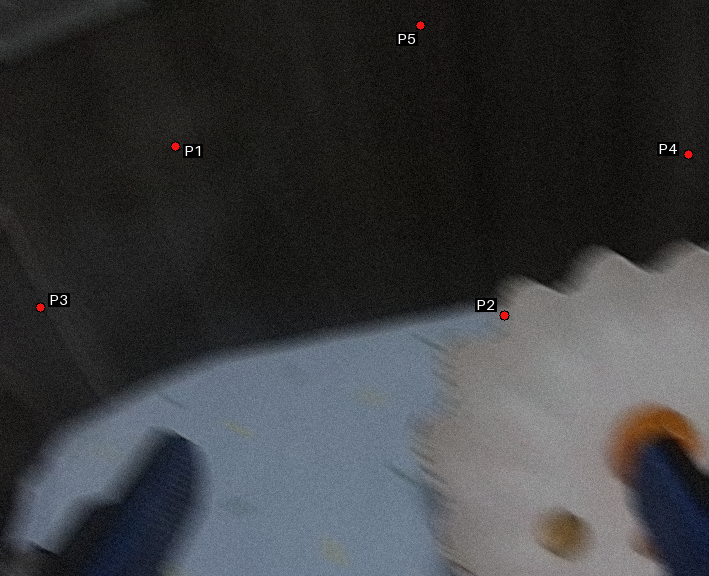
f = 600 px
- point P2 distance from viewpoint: 34.8 cm
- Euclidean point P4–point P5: 28.0 cm
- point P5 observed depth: 54.2 cm
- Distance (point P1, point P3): 16.3 cm
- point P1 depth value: 44.3 cm
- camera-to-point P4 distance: 42.1 cm
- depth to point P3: 41.9 cm
